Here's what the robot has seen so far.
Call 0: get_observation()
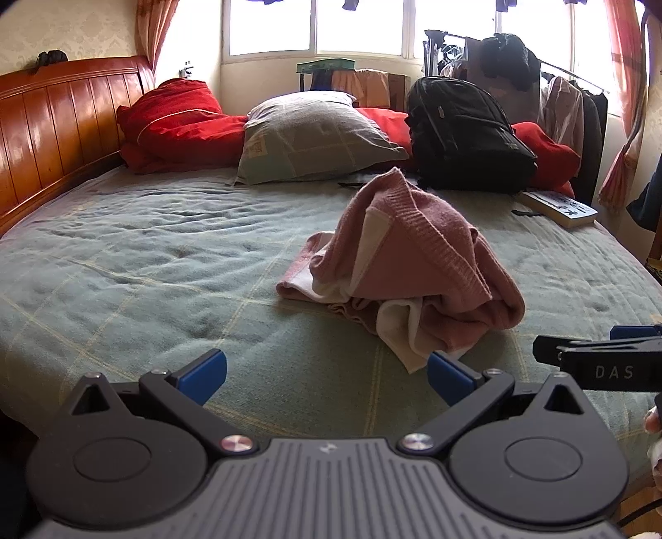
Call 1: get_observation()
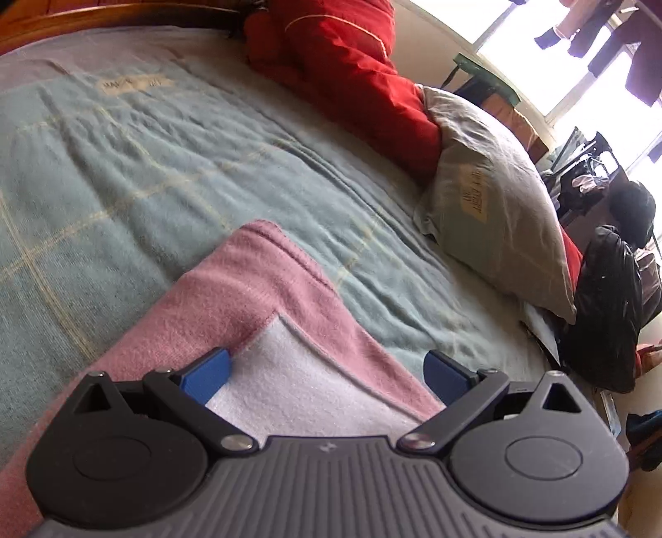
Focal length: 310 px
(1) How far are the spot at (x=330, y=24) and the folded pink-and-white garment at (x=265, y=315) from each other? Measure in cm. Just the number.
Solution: 62.6
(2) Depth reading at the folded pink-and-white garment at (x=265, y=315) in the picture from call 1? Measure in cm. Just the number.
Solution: 15.9
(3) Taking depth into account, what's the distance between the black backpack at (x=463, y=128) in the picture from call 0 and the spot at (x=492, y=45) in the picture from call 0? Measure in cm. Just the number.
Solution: 136.2
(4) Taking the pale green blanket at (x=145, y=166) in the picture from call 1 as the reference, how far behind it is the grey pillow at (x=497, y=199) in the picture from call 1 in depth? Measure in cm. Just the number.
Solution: 26.0
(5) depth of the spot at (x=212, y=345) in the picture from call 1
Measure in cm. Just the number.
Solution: 13.8
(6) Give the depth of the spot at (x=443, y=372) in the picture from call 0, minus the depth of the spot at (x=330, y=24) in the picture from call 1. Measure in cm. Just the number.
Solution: -35.2
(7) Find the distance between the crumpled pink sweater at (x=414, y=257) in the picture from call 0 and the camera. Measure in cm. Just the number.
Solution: 25.9
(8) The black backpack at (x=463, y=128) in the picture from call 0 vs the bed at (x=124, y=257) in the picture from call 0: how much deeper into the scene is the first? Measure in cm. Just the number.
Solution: 22.3
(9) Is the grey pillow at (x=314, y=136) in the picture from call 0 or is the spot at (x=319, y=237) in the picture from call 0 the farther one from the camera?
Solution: grey pillow at (x=314, y=136) in the picture from call 0
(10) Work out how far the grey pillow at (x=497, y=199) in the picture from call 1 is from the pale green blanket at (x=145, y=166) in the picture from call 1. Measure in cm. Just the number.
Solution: 54.0
